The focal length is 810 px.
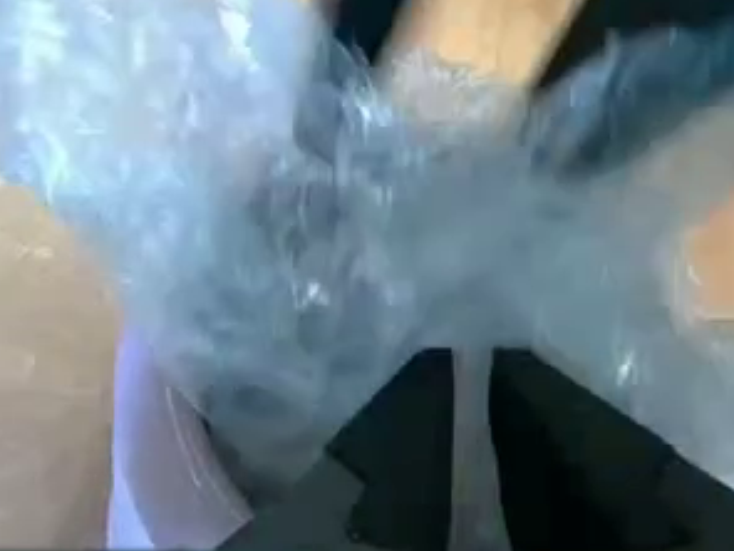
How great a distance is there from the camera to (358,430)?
0.261 feet

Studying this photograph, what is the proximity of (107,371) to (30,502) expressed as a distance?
0.109ft

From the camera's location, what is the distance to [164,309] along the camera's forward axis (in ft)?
0.373

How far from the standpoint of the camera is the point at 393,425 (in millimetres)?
81

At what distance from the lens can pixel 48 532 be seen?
174 millimetres

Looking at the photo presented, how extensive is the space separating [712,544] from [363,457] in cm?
3.0

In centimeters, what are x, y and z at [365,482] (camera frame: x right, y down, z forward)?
(0.0, 1.7, 6.8)

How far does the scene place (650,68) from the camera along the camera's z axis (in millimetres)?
103

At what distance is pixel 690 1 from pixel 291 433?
0.251ft

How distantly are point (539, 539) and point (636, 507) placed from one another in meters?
0.021

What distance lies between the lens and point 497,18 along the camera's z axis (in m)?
0.295

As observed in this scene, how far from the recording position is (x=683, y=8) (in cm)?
9.9

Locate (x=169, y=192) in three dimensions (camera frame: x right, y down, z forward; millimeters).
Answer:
(-28, -12, 114)

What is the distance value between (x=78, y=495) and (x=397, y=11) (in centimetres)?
13.0

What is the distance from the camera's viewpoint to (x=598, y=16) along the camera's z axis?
106 millimetres

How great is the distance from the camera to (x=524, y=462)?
8.7cm

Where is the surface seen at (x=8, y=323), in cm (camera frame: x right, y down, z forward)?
(-8.5, 1.1, 19.4)

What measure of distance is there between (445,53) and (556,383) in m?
0.206
